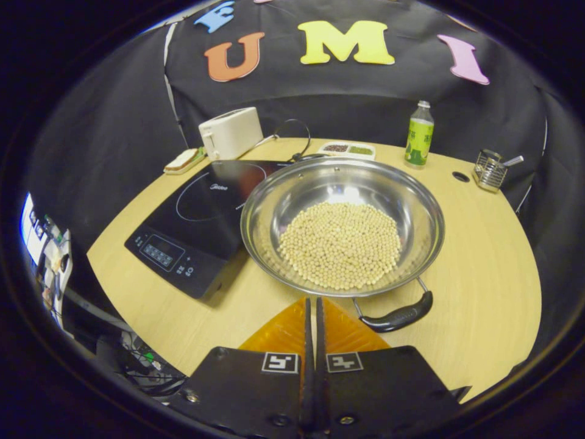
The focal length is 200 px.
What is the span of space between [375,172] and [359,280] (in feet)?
0.70

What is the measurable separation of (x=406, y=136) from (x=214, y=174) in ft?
2.27

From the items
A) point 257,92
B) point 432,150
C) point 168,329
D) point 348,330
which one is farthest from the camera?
point 257,92

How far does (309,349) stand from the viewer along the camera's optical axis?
0.251ft

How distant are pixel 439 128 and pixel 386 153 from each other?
313 mm

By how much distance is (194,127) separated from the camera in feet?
2.80

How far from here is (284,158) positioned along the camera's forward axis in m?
0.57

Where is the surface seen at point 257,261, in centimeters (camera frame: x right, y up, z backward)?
(-3.7, -4.9, -20.0)

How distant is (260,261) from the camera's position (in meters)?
0.20

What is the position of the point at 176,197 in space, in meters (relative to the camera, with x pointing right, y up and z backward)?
(-0.254, 0.056, -0.370)

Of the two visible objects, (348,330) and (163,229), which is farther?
(163,229)

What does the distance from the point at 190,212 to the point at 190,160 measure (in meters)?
0.41

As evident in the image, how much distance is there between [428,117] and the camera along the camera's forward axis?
0.33 meters

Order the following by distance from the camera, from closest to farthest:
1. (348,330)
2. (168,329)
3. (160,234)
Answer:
(348,330) → (168,329) → (160,234)

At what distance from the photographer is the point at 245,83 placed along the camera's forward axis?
64.0cm

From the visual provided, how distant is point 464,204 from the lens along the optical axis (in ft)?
0.99

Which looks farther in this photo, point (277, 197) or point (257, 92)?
point (257, 92)

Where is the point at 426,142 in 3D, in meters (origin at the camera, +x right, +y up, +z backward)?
(0.327, 0.221, -0.366)

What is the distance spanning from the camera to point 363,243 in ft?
0.88

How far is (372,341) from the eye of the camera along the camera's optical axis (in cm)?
7.8

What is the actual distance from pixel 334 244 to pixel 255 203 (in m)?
0.14

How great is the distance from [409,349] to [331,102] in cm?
82.8

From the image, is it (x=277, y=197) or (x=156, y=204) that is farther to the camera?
(x=156, y=204)
